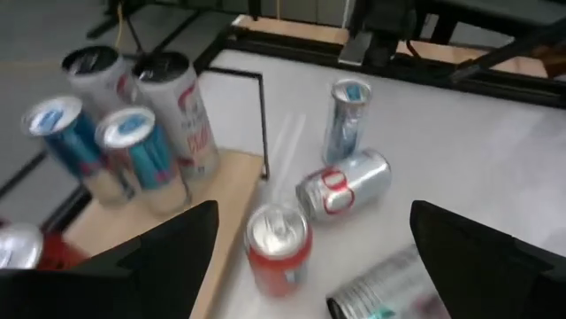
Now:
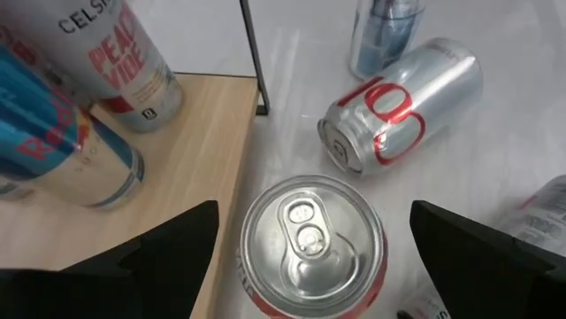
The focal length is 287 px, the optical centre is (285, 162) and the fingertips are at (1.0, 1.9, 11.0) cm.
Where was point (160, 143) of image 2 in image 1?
[202, 186]
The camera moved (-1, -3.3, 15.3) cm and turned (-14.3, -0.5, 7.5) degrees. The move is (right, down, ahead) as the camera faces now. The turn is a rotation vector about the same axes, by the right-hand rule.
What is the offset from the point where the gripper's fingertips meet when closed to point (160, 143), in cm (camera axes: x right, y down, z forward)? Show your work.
Match in image 1: (202, 186)
Lens distortion: small
Corrected for the turn = (202, 186) rotated by (14.3, 0.5, -7.5) degrees = (203, 125)
Parallax in x = 203 - 160 = 43 px
Pixels from centre = 203 - 285 = -82 px
Depth = (focal length * move right - pixels from centre * move ahead) / parallax = (287 * (-1) - (-82) * 15.3) / 43 = (-287 - (-1254.6)) / 43 = 967.6 / 43 = 22.5 cm
Right of the camera = (x - centre x) * depth / focal length = (160 - 285) * 22.5 / 287 = -9.8 cm
Down from the camera = (y - centre y) * depth / focal length = (143 - 162) * 22.5 / 287 = -1.5 cm
Offset = (right, down, depth) - fingertips = (-9.8, -1.5, 22.5) - (1.0, 1.9, 11.0) = (-10.8, -3.4, 11.5) cm
Would the fingertips close on that exact spot? no
